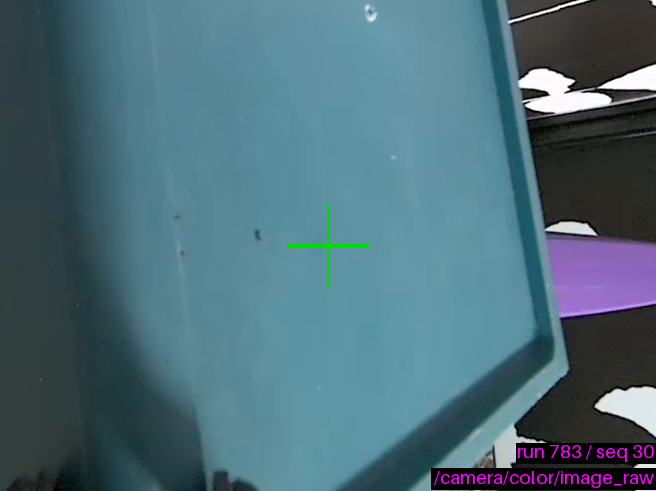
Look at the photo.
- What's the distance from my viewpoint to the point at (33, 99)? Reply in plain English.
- The distance from the camera to the point at (33, 99) is 8.3 centimetres.
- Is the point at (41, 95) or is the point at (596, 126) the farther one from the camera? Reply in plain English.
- Given the point at (41, 95) and the point at (596, 126), the farther one from the lens is the point at (596, 126).
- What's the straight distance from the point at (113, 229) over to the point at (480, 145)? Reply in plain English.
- Going straight from the point at (113, 229) to the point at (480, 145) covers 15.5 centimetres.
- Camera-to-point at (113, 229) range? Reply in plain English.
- Looking through the camera, the point at (113, 229) is about 8.2 centimetres away.
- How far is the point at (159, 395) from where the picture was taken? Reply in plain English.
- The point at (159, 395) lies at roughly 8.6 centimetres from the camera.
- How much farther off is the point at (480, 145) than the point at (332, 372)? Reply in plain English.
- The additional distance from the camera to the point at (480, 145), beyond the point at (332, 372), is 7.6 centimetres.
